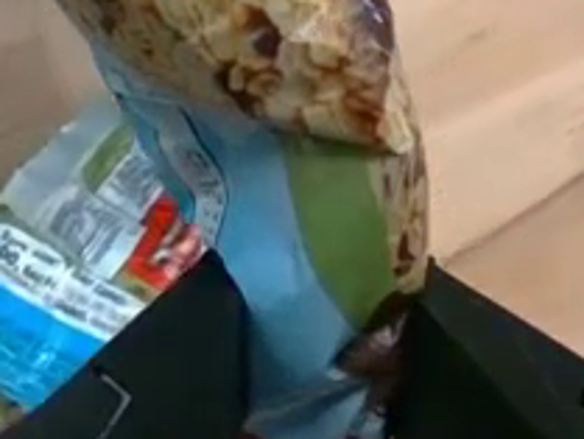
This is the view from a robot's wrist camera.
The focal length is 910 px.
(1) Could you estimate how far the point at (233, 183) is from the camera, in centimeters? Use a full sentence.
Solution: Seen from the camera, the point at (233, 183) lies at a depth of 8.6 centimeters.
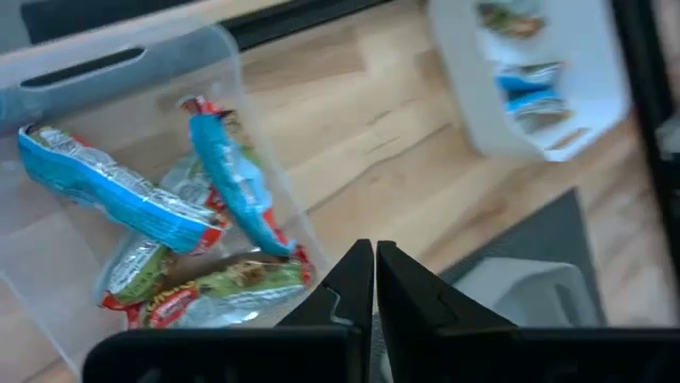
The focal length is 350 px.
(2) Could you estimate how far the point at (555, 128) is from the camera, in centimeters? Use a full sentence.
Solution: Seen from the camera, the point at (555, 128) lies at a depth of 37.4 centimeters.
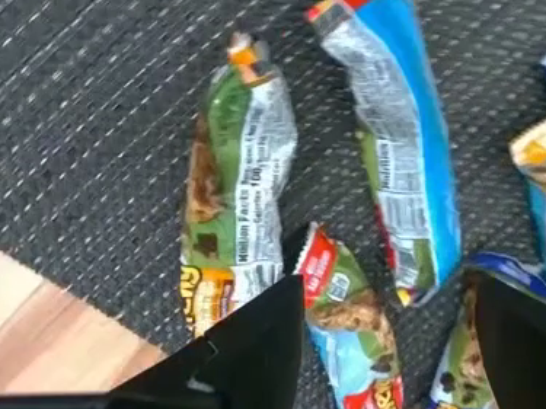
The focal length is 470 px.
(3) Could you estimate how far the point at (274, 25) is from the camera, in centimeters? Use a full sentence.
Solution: Seen from the camera, the point at (274, 25) lies at a depth of 15.9 centimeters.
